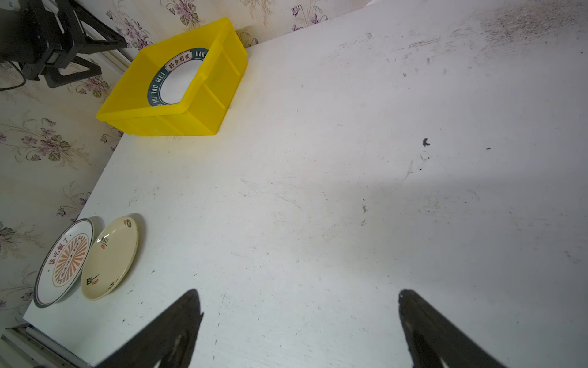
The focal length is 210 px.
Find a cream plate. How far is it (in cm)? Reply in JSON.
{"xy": [111, 256], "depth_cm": 43.1}
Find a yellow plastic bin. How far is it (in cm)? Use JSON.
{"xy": [194, 110], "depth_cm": 40.5}
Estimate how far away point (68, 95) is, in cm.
59.6
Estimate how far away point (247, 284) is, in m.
0.29
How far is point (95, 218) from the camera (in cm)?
52.1
